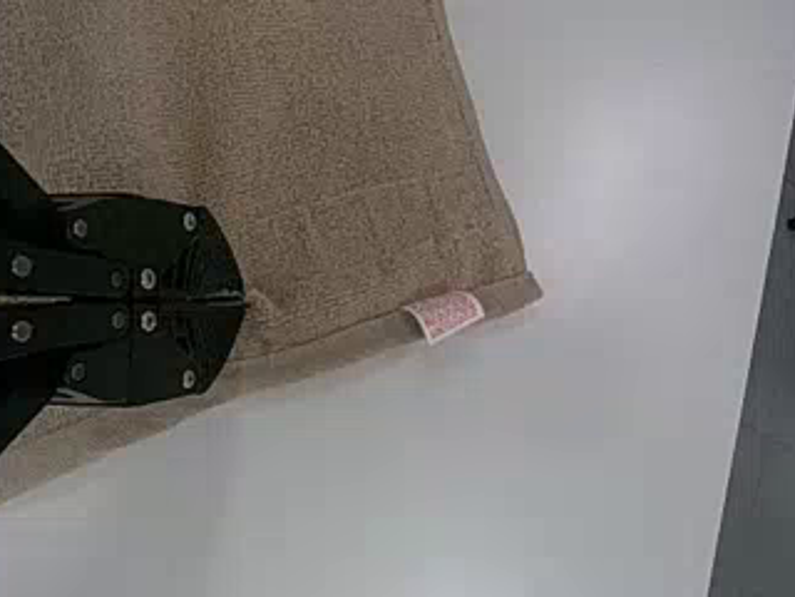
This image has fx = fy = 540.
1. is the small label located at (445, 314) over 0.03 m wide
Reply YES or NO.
NO
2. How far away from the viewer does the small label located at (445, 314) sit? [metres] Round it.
0.24 m
